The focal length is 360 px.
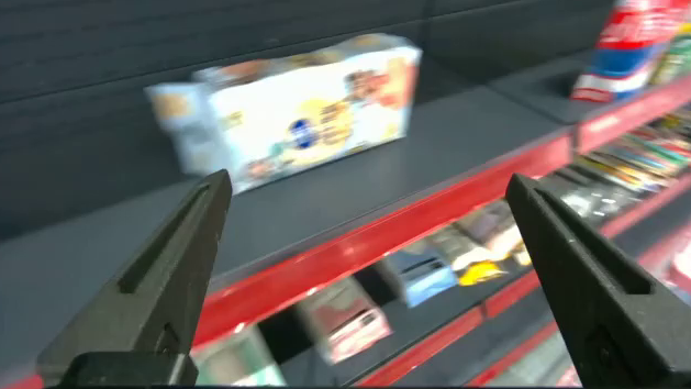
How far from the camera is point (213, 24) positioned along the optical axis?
487mm

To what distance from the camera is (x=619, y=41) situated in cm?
44.2

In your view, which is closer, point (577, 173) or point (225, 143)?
point (225, 143)

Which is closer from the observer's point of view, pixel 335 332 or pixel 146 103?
pixel 146 103

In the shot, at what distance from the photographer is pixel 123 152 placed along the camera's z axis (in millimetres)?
435

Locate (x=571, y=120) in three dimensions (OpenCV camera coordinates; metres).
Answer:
(0.293, -0.096, 0.464)

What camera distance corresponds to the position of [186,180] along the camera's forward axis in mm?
387

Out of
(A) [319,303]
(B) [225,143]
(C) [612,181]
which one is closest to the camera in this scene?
(B) [225,143]

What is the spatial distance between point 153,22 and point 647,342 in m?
0.545

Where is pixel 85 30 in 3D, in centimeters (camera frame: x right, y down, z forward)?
(-30.8, -19.4, 42.3)

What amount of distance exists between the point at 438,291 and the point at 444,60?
0.457m

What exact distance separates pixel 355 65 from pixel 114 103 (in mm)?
342

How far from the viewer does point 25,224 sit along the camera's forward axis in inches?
13.60

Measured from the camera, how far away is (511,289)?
0.778 m

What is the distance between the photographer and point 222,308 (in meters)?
0.299

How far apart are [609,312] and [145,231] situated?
0.354 meters

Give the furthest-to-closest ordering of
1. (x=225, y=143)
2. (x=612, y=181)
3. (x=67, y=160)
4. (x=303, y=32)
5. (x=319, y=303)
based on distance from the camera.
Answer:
(x=612, y=181) > (x=319, y=303) > (x=303, y=32) > (x=67, y=160) > (x=225, y=143)

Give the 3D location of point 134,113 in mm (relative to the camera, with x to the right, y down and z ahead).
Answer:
(-291, -111, 492)

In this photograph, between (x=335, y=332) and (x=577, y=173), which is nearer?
(x=335, y=332)

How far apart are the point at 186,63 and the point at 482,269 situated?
0.694m

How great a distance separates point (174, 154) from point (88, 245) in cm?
14.2

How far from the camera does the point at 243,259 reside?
30.6 centimetres

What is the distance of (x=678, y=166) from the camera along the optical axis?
3.408 feet
